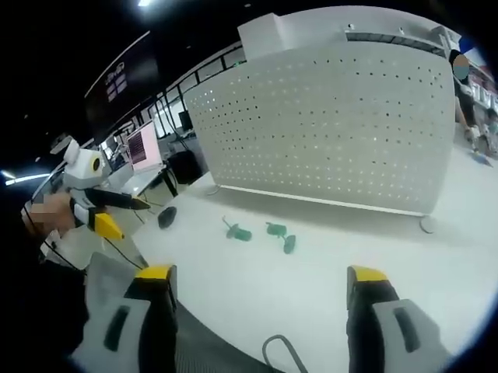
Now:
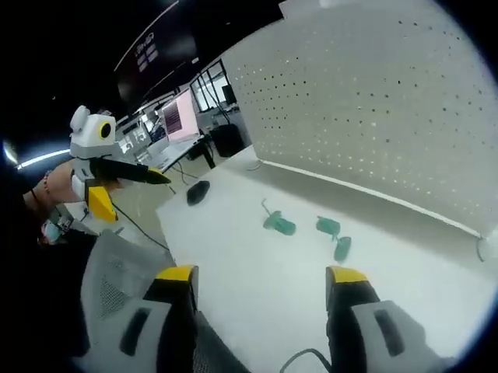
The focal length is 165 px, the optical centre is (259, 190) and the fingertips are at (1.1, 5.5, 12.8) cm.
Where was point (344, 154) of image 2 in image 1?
[293, 173]
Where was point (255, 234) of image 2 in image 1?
[219, 244]
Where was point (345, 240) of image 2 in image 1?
[290, 238]
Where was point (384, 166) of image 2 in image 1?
[327, 178]
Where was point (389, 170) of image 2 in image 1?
[332, 181]
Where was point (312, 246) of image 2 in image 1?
[265, 247]
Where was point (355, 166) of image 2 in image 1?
[303, 182]
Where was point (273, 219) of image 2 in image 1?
[233, 230]
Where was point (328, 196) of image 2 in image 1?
[277, 208]
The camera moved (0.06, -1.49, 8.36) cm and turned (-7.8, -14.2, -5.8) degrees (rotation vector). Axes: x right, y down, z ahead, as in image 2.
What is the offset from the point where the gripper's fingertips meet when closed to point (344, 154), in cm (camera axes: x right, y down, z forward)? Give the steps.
Same point in image 1: (293, 173)
Lens distortion: too large to triangulate
Estimated depth ≈ 29.7 cm
Right of the camera ≈ 17.2 cm
Down from the camera ≈ -7.4 cm
From the fingertips = (right, down, depth) − fingertips = (17.2, -7.4, 29.7) − (1.1, 5.5, 12.8) = (16.1, -12.9, 16.9) cm
Would closing now pinch that exact spot? no
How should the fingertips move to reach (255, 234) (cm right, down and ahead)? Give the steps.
Same point in image 1: (219, 244)
Lens distortion: too large to triangulate
Estimated depth ≈ 31.3 cm
Right of the camera = (x − centre x) × depth / focal length = (255 − 259) × 31.3 / 165 = -0.8 cm
Down from the camera = (y − centre y) × depth / focal length = (234 − 190) × 31.3 / 165 = 8.3 cm
From the fingertips = (right, down, depth) − fingertips = (-0.8, 8.3, 31.3) − (1.1, 5.5, 12.8) = (-1.9, 2.8, 18.5) cm
Would closing now pinch that exact spot? no
